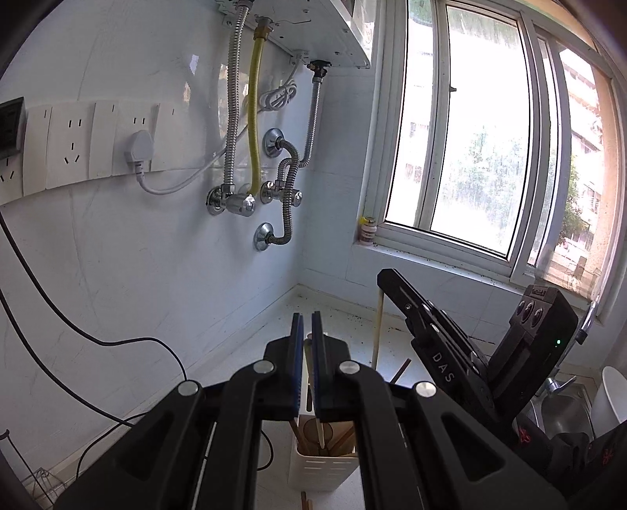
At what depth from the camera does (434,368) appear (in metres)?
0.124

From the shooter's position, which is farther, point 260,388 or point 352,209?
point 352,209

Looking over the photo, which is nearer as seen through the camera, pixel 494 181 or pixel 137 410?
pixel 137 410

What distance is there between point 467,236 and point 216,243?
2.292 ft

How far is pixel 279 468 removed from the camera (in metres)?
0.282

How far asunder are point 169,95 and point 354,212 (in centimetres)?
53.9

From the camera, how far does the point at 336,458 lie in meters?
0.182

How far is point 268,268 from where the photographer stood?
0.600 meters

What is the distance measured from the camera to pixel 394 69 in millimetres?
516

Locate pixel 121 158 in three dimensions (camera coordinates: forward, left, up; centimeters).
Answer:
(19.3, 21.5, 11.9)

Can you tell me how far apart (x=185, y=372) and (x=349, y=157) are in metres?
0.651

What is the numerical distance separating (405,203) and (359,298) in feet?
1.072

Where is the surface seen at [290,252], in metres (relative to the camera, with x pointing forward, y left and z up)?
(0.682, 0.055, 0.030)

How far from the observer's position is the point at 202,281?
0.399 metres

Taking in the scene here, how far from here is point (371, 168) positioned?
0.645 meters

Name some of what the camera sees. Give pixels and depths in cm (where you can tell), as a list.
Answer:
- pale chopstick (321,435)
- darker brown sticks (294,427)
- white slotted plastic utensil holder (323,462): 18.7 cm
- white stone table (345,314): 73.5 cm
- steel sink (564,412)

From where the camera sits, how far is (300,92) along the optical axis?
47.1cm

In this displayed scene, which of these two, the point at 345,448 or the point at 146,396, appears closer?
the point at 345,448
